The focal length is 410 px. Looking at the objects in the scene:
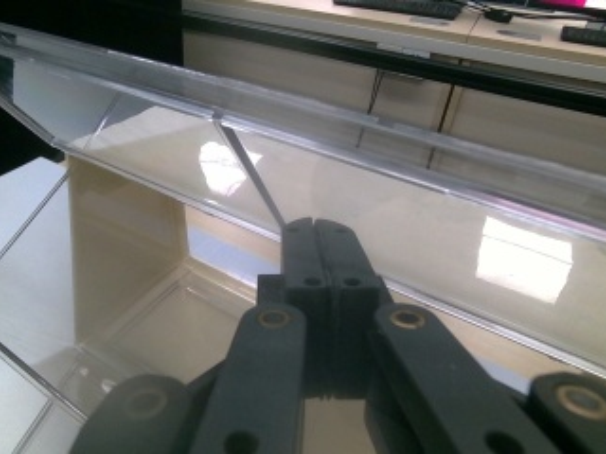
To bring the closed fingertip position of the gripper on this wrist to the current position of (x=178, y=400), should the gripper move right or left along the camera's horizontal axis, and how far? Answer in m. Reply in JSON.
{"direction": "left", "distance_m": 0.018}

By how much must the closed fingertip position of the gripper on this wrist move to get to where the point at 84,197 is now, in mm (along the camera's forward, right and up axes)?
(93, -115, 22)

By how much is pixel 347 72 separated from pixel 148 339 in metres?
1.427

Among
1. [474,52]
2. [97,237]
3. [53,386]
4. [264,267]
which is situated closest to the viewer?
[53,386]

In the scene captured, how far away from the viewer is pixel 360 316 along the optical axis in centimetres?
8.3

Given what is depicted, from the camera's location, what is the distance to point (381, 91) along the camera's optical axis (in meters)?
1.483

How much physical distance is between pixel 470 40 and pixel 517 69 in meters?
0.166

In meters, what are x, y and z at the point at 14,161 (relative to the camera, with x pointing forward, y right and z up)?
(1.168, -0.861, 0.195)

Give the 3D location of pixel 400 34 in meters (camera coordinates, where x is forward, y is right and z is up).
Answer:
(1.345, 0.313, 0.621)

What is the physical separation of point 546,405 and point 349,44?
1142 mm

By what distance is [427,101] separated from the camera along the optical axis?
143.8 centimetres

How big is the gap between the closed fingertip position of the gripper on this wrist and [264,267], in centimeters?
38.4

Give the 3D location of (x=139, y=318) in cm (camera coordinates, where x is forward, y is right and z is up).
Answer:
(25.8, -10.6, -5.9)

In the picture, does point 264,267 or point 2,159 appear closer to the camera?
point 264,267

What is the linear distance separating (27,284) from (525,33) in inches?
62.81

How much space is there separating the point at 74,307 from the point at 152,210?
7.1 centimetres

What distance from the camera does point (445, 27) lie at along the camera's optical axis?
1.379 metres

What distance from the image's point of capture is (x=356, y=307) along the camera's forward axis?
8.2 centimetres

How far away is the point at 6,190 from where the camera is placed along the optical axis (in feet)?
1.881

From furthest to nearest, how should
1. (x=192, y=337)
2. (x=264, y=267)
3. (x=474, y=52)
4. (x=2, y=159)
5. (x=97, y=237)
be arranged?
1. (x=474, y=52)
2. (x=2, y=159)
3. (x=264, y=267)
4. (x=192, y=337)
5. (x=97, y=237)

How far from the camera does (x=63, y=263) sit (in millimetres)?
211

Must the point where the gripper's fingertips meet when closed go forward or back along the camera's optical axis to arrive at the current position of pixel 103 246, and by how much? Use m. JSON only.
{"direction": "forward", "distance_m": 0.116}

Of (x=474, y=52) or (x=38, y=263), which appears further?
(x=474, y=52)

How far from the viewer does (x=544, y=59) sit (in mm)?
1233

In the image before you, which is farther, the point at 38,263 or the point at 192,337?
the point at 192,337

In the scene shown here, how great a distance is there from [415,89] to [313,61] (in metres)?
0.390

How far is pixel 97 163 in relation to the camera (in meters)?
0.194
